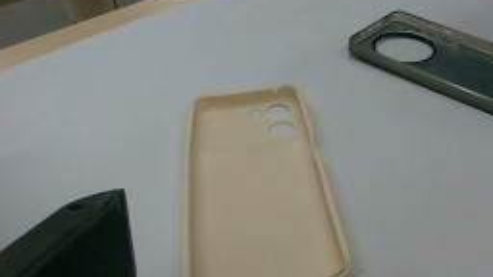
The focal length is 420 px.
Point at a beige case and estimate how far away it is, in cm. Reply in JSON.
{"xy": [268, 254], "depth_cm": 21.6}
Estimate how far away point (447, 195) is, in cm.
24.4
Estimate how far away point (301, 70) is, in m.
0.350
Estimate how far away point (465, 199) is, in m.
0.242
